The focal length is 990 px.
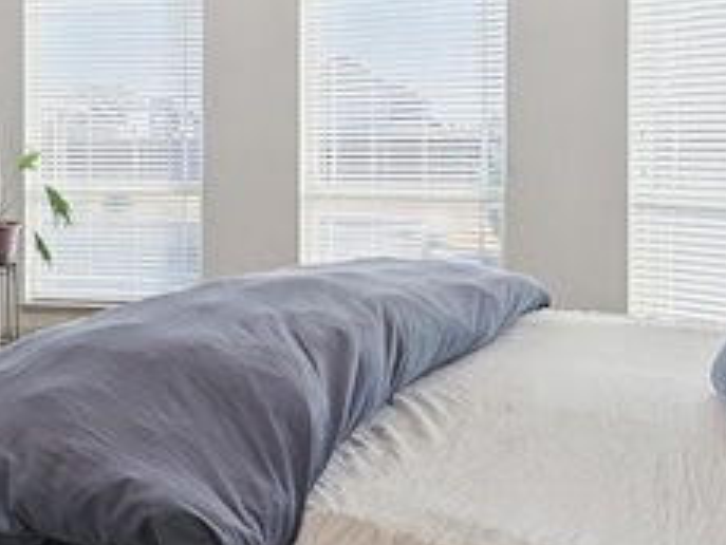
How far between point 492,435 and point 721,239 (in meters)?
2.91

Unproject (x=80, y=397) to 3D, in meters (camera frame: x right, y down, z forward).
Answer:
(-0.41, 0.18, 1.39)

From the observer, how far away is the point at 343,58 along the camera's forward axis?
5115 mm

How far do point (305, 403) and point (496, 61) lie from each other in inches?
142

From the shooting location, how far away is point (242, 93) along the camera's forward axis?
17.2 feet

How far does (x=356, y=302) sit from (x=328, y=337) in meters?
0.26

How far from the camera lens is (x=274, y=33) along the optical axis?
5148mm

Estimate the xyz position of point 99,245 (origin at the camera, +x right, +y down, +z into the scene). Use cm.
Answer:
(-150, -15, 549)

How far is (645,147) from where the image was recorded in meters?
4.58

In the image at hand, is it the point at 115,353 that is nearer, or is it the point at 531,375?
the point at 115,353

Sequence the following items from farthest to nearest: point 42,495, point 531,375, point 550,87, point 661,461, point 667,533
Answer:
1. point 550,87
2. point 531,375
3. point 661,461
4. point 667,533
5. point 42,495

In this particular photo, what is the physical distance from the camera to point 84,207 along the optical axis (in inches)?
215

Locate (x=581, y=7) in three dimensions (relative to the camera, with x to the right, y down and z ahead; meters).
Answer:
(0.94, -1.20, 4.62)

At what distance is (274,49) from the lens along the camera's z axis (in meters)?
5.16

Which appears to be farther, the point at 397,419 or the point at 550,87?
the point at 550,87

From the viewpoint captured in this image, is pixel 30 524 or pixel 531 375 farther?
pixel 531 375

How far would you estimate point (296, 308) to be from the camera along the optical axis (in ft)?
6.22

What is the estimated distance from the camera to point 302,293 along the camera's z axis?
2077mm

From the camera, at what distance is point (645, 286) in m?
4.65

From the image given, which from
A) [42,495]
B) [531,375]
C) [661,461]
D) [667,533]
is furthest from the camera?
[531,375]

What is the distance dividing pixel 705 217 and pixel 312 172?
1825 mm

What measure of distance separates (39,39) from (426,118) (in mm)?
2224

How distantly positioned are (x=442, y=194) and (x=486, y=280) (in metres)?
2.24
